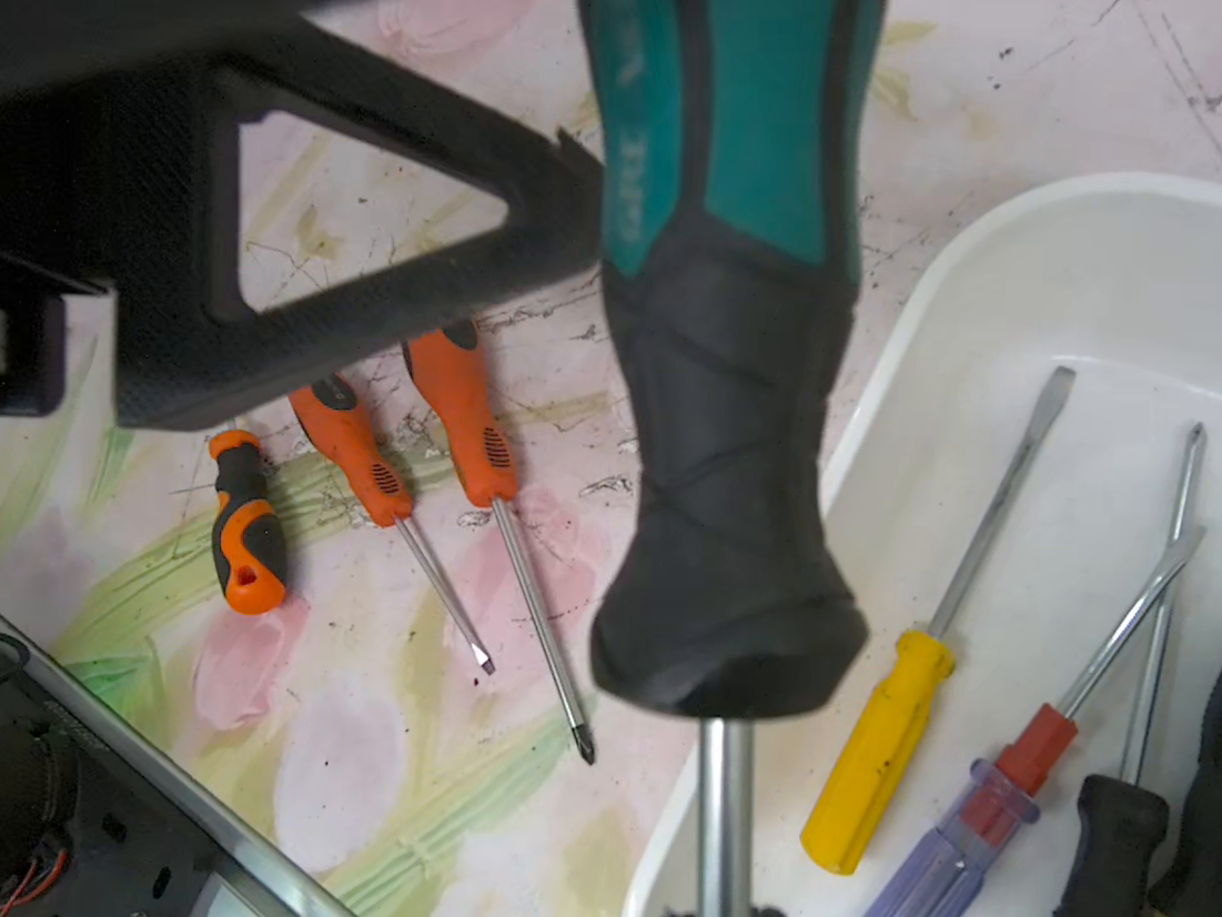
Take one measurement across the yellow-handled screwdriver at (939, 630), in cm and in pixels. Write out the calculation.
Actual size ≈ 16.4 cm
Opposite edges: (821, 865), (1071, 370)
Size in pixels = √((1071 − 821)² + (865 − 370)²) = 555 px
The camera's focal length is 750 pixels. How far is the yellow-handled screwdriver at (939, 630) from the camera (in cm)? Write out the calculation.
Distance from the camera = focal length × actual size ÷ size in pixels = 750 × 16.4 ÷ 555 = 22.2 cm
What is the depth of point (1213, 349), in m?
0.217
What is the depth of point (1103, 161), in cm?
25.8
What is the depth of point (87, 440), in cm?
38.1
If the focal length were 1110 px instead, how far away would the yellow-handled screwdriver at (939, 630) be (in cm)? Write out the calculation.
Distance from the camera = focal length × actual size ÷ size in pixels = 1110 × 16.4 ÷ 555 = 32.8 cm
